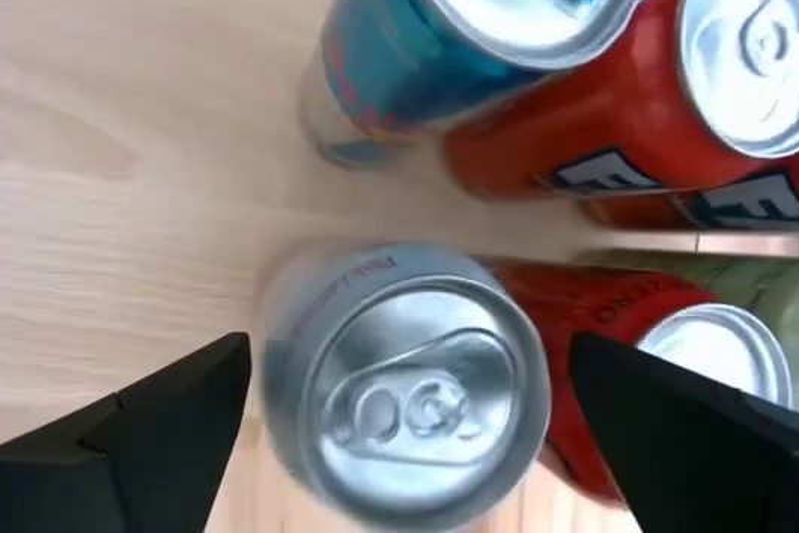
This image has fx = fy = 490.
What left-right shift would put the TCP in line with the green can at pixel (796, 291)?
11.3 centimetres right
relative position of the slim can at pixel (408, 381) wrt fingertips in gripper coords
0.3 centimetres left, then 0.3 centimetres down, then 0.9 centimetres back
How far forward along the gripper's pointing direction does the red can at pixel (689, 109) sit relative to the gripper's fingertips?
2.3 centimetres
Please report the left/right offset of the red can at pixel (689, 109) from the gripper.
6.4 centimetres right
If the end effector travels 1.4 centimetres straight along where it's pointed, does it stop short of the green can at pixel (796, 291)? Reply YES or NO.
YES
Looking at the wrist feed, should the fingers be moved up or down to point at the red can at pixel (689, 109)?
Up
